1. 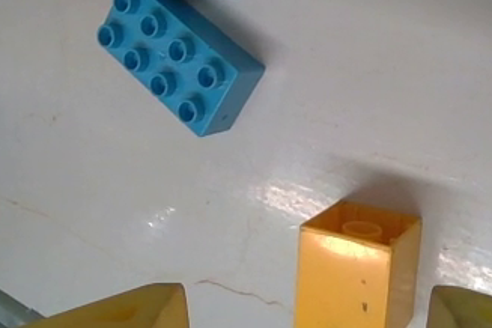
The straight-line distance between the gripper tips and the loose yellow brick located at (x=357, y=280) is 9.3 cm.
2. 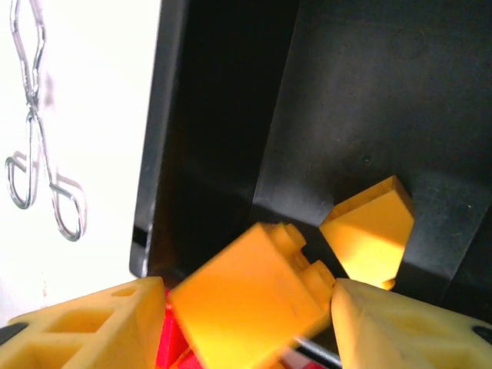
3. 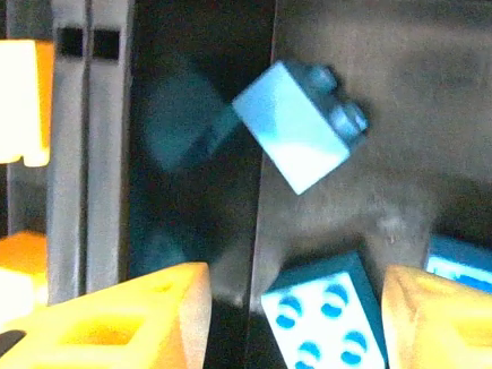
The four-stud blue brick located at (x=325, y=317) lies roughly 5.1 cm from the fingertips.
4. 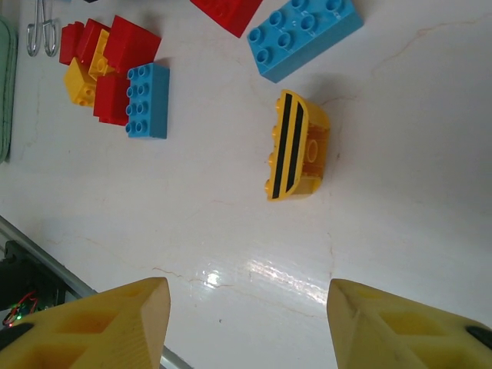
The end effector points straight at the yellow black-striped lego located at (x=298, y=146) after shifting 2.7 cm right and 1.8 cm up.
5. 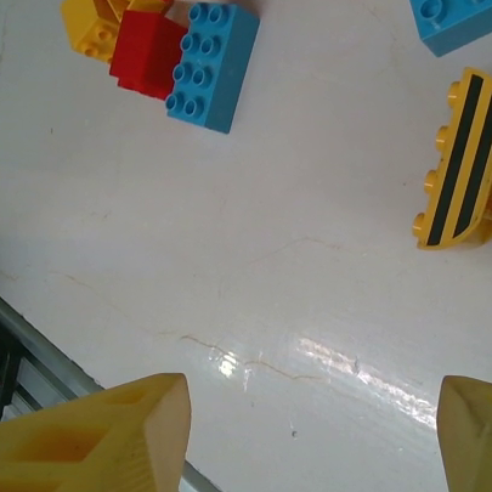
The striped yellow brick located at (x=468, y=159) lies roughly 9.9 cm from the fingertips.
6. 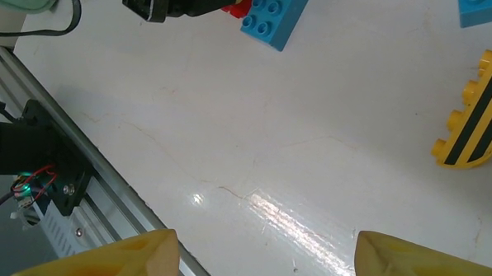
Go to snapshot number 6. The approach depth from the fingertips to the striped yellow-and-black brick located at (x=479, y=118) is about 6.5 cm.
